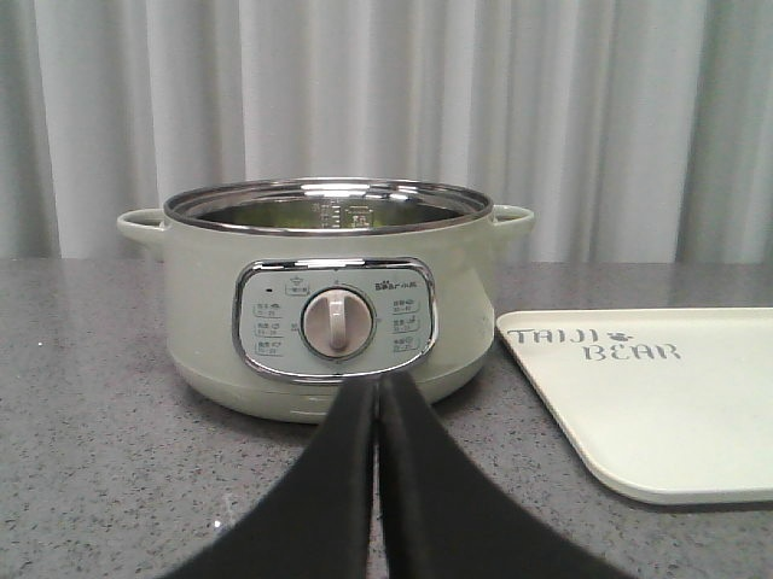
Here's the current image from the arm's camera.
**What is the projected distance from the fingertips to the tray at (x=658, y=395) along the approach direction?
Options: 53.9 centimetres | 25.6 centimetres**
25.6 centimetres

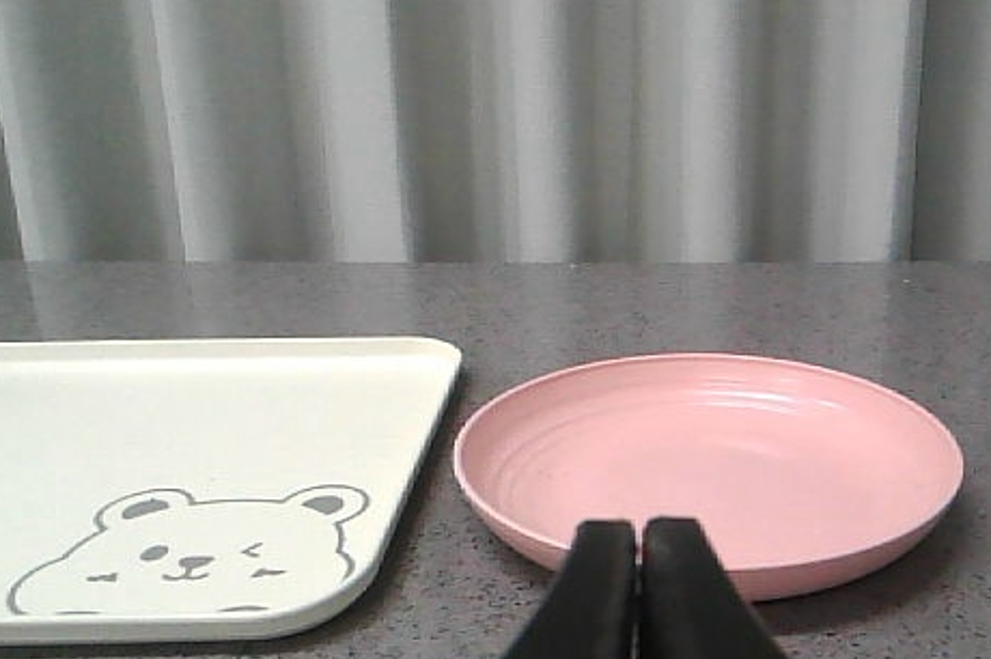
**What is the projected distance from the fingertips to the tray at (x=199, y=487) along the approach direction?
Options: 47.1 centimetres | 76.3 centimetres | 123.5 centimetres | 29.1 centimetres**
29.1 centimetres

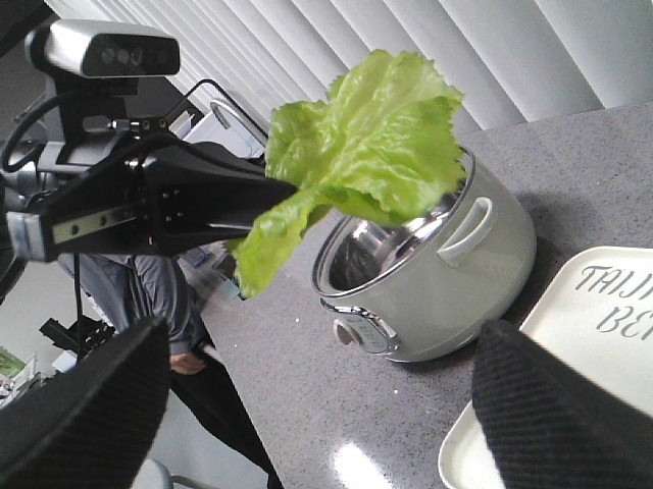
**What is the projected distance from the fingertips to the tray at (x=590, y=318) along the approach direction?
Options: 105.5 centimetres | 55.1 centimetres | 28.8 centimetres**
28.8 centimetres

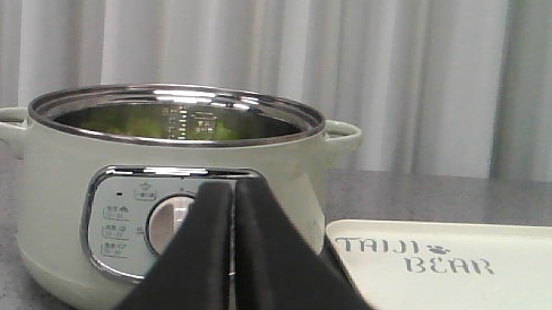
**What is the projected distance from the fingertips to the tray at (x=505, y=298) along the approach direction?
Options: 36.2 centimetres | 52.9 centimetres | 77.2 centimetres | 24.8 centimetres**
24.8 centimetres

